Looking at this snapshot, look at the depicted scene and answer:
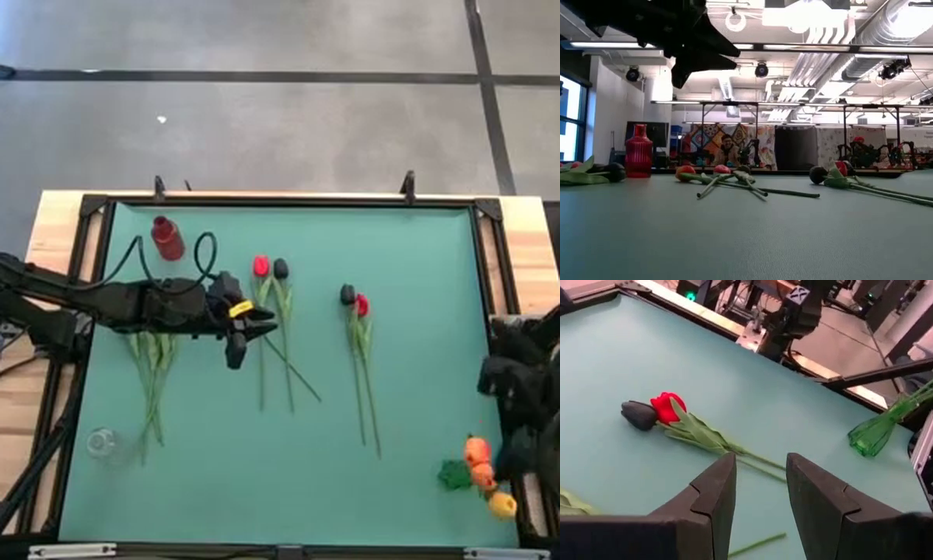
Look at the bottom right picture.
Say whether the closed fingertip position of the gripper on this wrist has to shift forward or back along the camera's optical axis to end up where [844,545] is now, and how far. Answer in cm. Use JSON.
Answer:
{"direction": "back", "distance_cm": 4.9}

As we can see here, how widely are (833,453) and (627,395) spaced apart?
0.35 meters

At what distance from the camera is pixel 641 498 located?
0.27 meters

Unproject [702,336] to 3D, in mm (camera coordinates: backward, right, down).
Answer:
(-557, -97, -185)

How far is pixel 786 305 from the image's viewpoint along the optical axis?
0.50m

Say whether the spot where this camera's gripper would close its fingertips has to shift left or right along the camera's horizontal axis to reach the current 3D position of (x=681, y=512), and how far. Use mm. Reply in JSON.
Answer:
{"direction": "left", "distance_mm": 23}

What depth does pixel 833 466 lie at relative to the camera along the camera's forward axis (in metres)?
0.43

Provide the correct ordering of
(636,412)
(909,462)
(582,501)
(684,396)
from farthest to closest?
(909,462) > (684,396) > (636,412) > (582,501)

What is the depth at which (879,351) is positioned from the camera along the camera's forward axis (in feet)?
13.69

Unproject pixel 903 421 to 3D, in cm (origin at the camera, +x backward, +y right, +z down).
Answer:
(-57.8, 35.9, 0.3)

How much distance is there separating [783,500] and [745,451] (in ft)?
0.28

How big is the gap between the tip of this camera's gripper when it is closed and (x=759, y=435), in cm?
29.9

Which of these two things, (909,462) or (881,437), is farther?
(909,462)

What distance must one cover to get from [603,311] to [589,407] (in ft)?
0.89

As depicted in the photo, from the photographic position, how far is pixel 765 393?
0.49 metres

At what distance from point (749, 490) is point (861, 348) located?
164.97 inches

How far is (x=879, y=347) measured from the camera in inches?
168.34

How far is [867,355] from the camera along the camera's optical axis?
148.04 inches

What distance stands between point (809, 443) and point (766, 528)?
7.48 inches

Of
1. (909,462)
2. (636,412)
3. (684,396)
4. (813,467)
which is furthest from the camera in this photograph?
(909,462)

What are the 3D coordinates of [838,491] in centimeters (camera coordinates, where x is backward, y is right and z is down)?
(-7.1, 2.6, 2.0)

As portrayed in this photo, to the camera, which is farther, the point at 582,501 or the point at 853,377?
the point at 853,377

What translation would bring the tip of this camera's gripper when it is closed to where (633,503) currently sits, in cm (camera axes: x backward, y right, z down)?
(-14.9, -12.6, 6.7)

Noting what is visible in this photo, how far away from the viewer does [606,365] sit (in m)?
0.38

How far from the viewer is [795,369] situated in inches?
24.11

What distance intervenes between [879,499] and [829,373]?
0.38m

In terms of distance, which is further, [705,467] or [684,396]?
[684,396]
